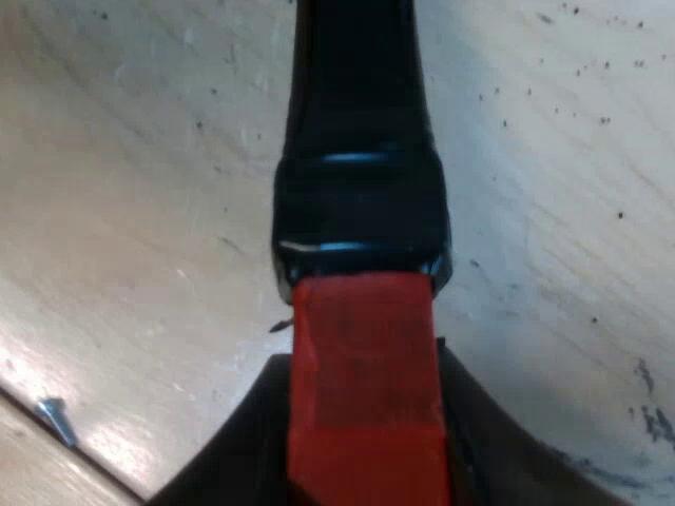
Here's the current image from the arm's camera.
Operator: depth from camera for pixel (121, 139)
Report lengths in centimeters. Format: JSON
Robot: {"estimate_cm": 18.4}
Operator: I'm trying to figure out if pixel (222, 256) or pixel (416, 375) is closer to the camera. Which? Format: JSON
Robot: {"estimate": "pixel (416, 375)"}
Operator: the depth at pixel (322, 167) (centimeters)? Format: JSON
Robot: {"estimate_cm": 9.5}
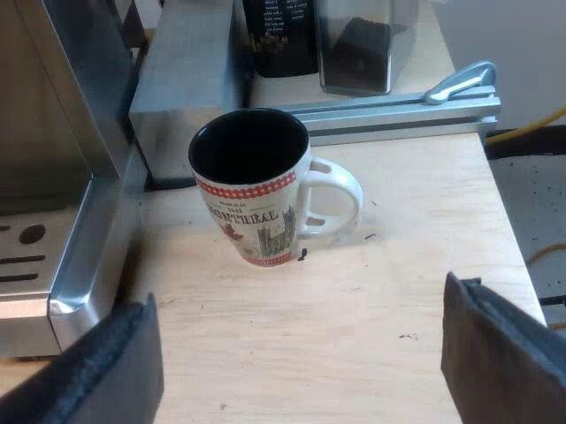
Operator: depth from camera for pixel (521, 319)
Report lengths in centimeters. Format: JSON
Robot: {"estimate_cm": 8.9}
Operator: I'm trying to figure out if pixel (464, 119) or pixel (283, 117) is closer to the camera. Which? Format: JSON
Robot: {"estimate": "pixel (283, 117)"}
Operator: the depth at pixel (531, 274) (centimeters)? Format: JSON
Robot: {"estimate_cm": 126.9}
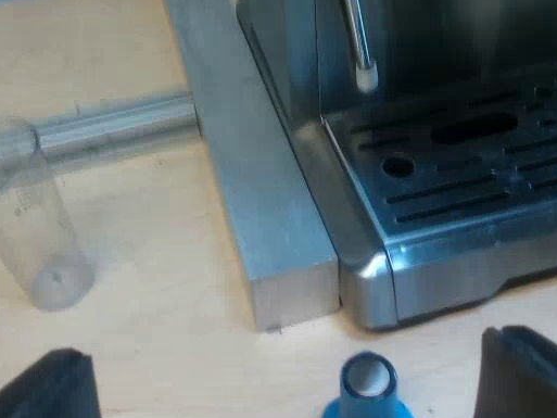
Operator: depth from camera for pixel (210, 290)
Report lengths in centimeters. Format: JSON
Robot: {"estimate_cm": 41.3}
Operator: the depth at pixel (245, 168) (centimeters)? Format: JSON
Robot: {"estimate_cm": 41.1}
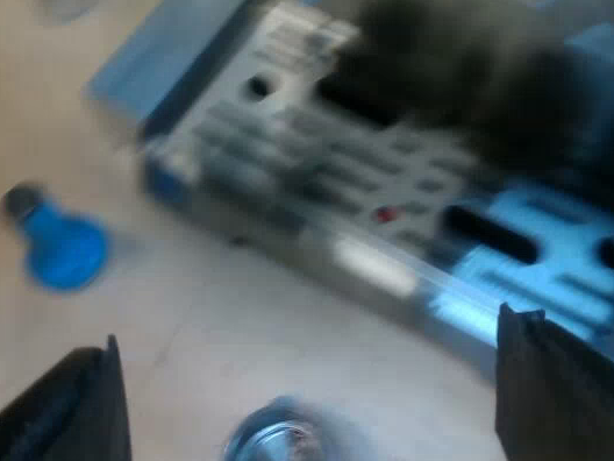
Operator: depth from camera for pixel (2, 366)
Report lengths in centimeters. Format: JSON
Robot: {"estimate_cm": 42.5}
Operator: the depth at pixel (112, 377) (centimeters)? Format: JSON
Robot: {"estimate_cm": 10.4}
